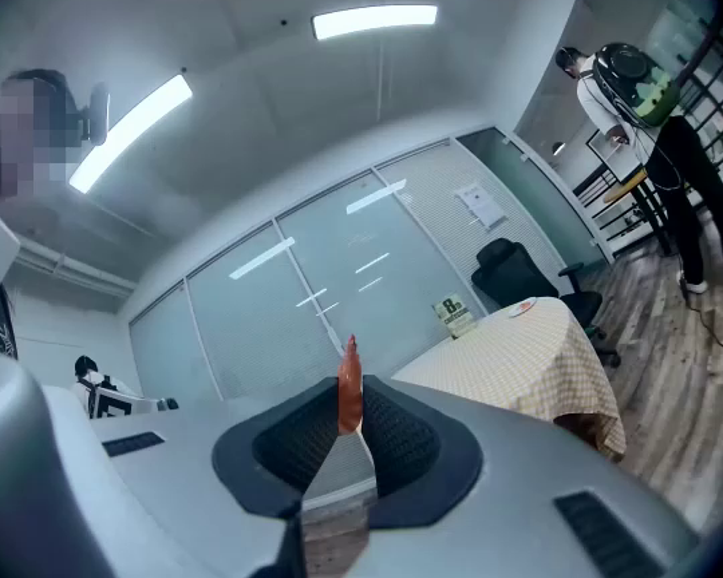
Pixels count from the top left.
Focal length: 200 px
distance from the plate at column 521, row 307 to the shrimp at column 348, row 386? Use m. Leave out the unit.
1.053

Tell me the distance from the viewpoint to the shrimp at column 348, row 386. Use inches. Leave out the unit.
4.3

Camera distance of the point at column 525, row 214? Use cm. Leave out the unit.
167.5

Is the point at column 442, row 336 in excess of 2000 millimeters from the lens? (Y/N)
N

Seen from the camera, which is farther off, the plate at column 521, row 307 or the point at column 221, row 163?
point at column 221, row 163

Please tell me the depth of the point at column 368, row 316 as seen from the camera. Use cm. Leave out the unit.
149.9

